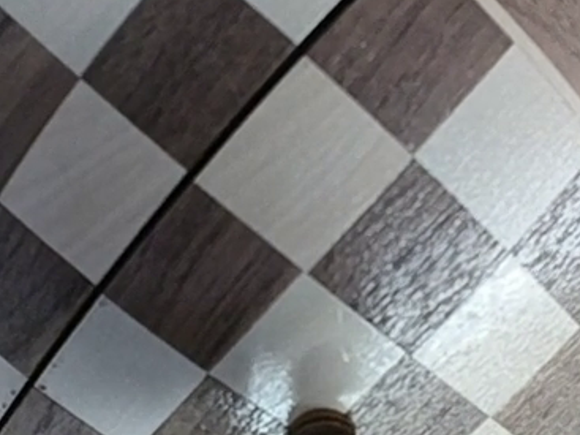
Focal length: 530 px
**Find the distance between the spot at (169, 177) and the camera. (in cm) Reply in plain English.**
Along the camera's viewing axis, the spot at (169, 177) is 9.8 centimetres out.

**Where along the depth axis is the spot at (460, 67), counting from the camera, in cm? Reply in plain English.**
From the viewpoint of this photo, the spot at (460, 67) is 9.5 centimetres away.

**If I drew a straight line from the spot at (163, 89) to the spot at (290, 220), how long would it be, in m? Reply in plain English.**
The vector from the spot at (163, 89) to the spot at (290, 220) has a length of 0.034 metres.

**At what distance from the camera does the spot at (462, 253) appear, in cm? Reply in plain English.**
The camera sees the spot at (462, 253) at a depth of 10.5 centimetres.

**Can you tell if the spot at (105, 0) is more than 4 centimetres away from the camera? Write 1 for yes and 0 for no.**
1

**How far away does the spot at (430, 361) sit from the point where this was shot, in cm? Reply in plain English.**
The distance from the camera to the spot at (430, 361) is 11.1 centimetres.

